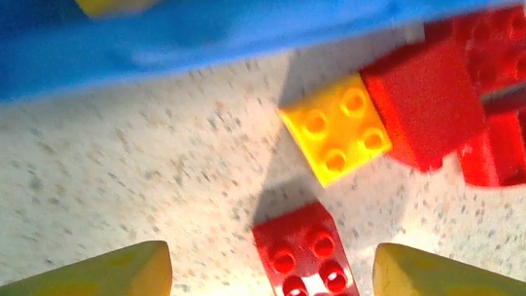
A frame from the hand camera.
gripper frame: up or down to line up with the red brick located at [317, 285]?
down
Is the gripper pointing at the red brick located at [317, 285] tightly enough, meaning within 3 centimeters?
no
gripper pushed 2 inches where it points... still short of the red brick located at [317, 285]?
no
